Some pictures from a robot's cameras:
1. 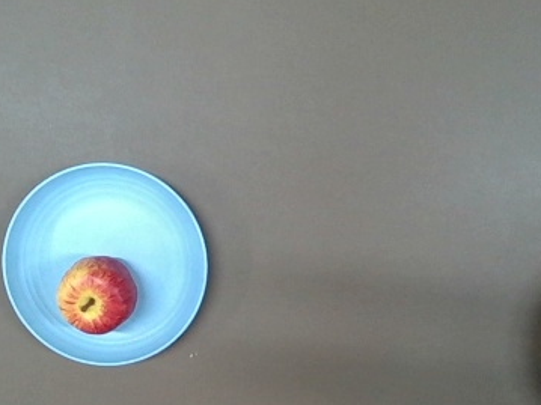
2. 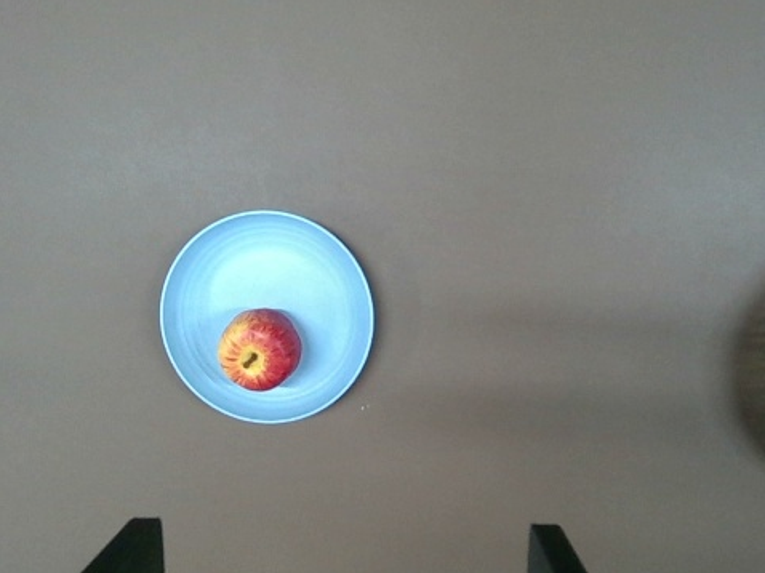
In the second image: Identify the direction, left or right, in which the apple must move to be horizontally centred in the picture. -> Right
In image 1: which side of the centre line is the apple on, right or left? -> Left
